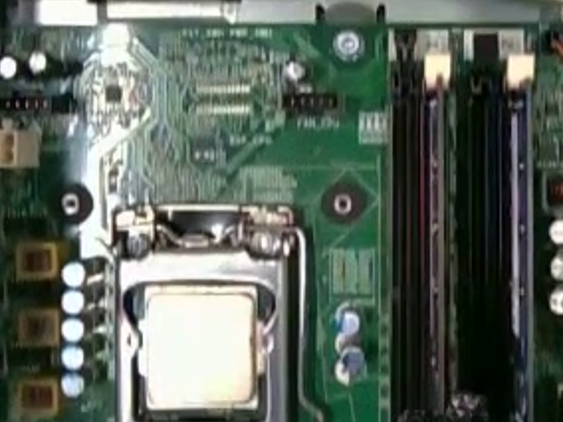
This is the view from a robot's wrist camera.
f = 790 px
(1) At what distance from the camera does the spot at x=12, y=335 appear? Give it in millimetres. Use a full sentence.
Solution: From the viewpoint of this photo, the spot at x=12, y=335 is 232mm away.
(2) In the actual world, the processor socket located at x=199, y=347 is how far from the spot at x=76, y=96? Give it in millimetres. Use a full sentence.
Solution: The distance from the processor socket located at x=199, y=347 to the spot at x=76, y=96 is 77mm.
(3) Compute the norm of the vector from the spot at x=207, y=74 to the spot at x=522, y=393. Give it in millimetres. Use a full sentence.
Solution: The distance from the spot at x=207, y=74 to the spot at x=522, y=393 is 119mm.
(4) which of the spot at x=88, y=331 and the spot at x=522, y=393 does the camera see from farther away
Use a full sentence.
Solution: Depth comparison of the spot at x=88, y=331 and the spot at x=522, y=393: the farther is the spot at x=88, y=331.
